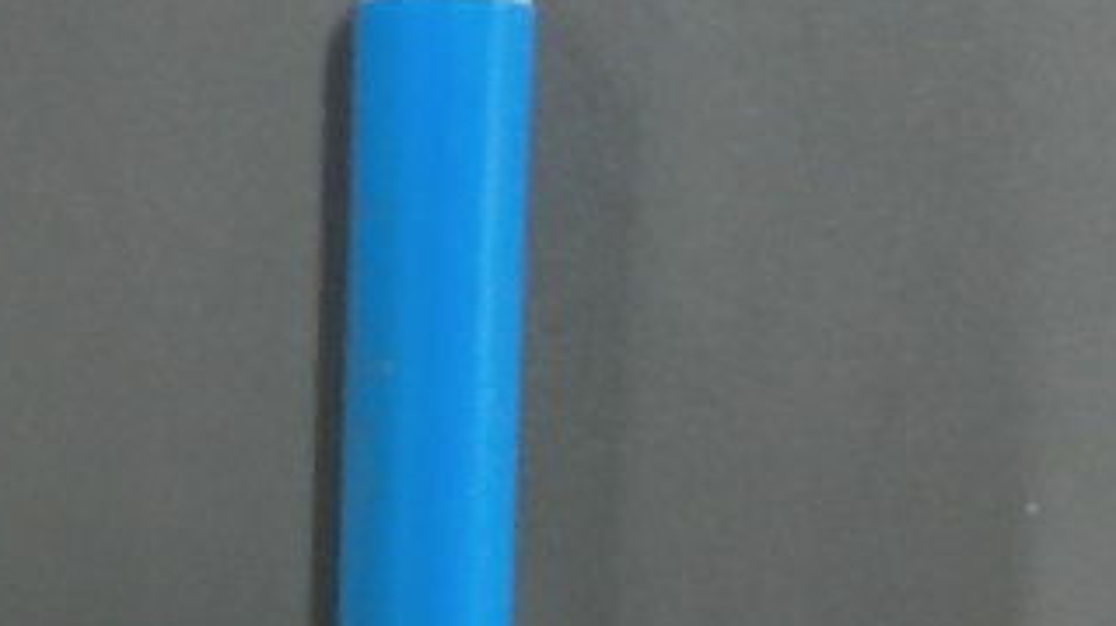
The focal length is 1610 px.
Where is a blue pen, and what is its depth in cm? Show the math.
Pixel: (442, 29)
Edges: (345, 493), (513, 498)
Apparent size = sqrt((513 - 345)^2 + (498 - 493)^2) = 168 px
Real size: about 1.4 cm
Distance from the camera = focal length * real size / apparent size = 1610 * 1.4 / 168 = 13.4 cm
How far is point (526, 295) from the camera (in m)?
0.15
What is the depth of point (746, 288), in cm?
14.9
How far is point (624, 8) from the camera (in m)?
0.15
